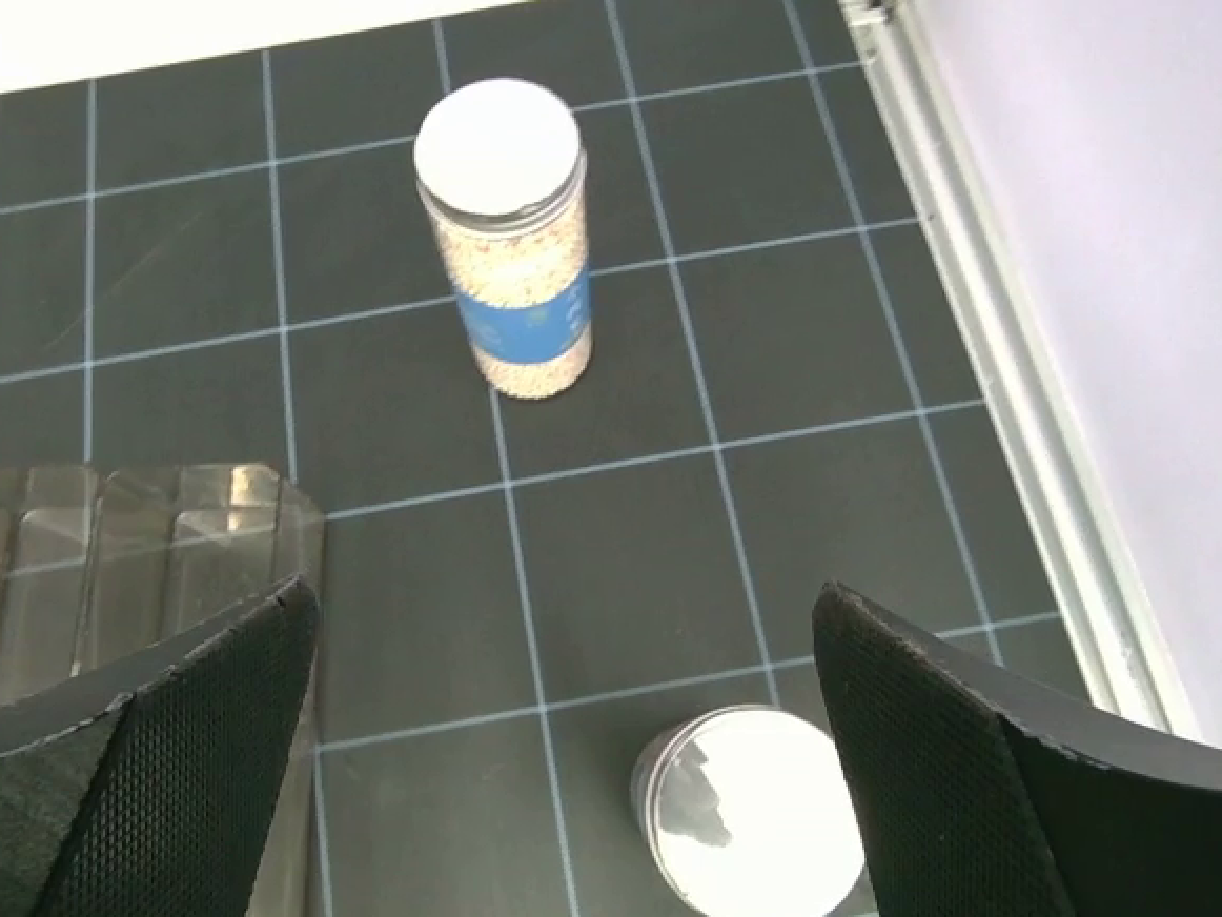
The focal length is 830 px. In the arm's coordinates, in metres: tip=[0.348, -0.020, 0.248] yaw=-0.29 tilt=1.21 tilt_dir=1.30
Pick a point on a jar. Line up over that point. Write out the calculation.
Jar: pixel (501, 162)
Going straight down, the gripper lands at: (600, 717)
Gap right in the picture ≈ -0.030 m
Gap up in the picture ≈ 0.173 m
Picture right, in the arm's axes = (cos(yaw), sin(yaw)) = (cos(-0.29), sin(-0.29)) = (0.958, -0.286)
Picture up, in the arm's axes = (-sin(yaw), cos(yaw)) = (0.286, 0.958)
Move = gap right · picture right + gap up · picture up = -0.030 · (0.958, -0.286) + 0.173 · (0.286, 0.958) = (0.021, 0.174) m
Goal = tip + move = (0.348, -0.020) + (0.021, 0.174) = (0.369, 0.154) m
Length of the move = √(0.021² + 0.174²) = 0.175 m
Already lined up (within 0.02 m)? 0.175 ≥ 0.02, so no
